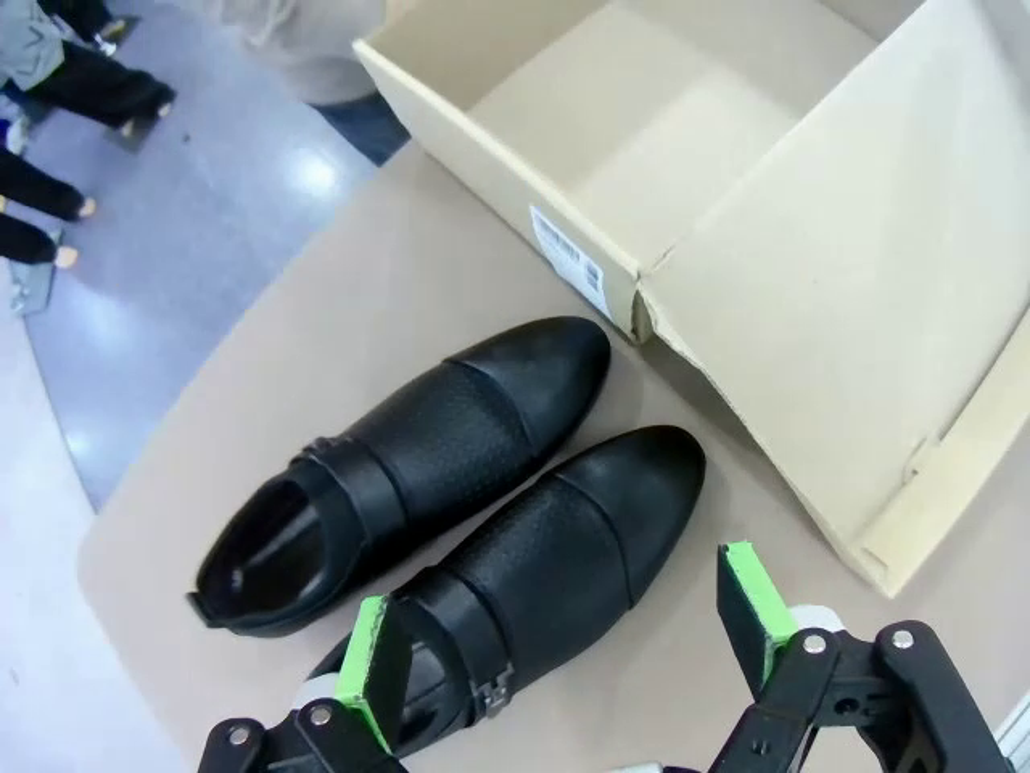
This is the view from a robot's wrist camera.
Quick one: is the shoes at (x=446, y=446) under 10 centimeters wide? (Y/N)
Y
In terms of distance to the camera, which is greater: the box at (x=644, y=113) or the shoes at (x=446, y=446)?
It's the box.
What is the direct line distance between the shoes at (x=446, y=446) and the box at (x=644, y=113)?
Somewhere around 25.7 centimeters.
